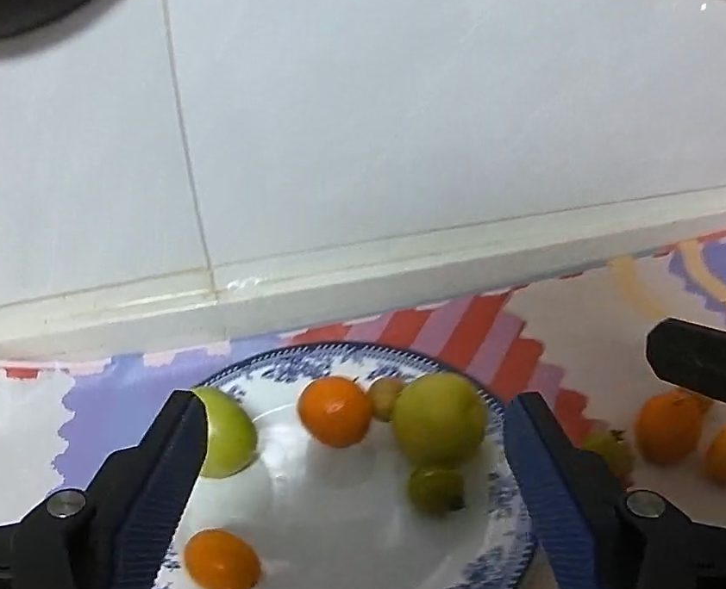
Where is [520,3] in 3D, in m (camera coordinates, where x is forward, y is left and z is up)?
(0.293, -0.102, 0.186)

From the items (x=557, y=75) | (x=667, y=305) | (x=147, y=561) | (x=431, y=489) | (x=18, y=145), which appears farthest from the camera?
(x=667, y=305)

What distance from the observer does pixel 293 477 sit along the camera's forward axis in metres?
0.271

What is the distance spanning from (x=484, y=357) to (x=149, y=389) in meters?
0.222

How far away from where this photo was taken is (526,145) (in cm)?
35.3

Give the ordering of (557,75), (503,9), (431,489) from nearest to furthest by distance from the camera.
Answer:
(431,489) → (503,9) → (557,75)

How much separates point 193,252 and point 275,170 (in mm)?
77

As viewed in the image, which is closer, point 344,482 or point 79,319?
point 344,482

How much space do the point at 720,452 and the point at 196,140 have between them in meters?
0.352

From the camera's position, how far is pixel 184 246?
0.330 meters

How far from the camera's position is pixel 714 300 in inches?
15.00

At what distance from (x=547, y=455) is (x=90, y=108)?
0.292 meters

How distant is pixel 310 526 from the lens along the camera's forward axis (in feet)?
0.807

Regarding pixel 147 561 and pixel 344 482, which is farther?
pixel 344 482

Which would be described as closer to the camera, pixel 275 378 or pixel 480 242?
pixel 275 378

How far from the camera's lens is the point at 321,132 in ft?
1.022

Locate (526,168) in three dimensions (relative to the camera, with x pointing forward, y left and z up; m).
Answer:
(0.363, -0.119, 0.090)

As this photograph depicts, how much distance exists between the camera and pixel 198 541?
0.211 m

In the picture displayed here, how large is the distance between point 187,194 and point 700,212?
0.440 m

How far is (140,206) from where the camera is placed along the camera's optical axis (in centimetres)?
30.7

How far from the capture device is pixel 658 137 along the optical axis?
37.8cm

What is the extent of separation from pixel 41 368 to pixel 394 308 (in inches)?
10.18

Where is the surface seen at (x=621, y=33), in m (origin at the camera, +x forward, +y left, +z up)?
(0.319, -0.190, 0.187)
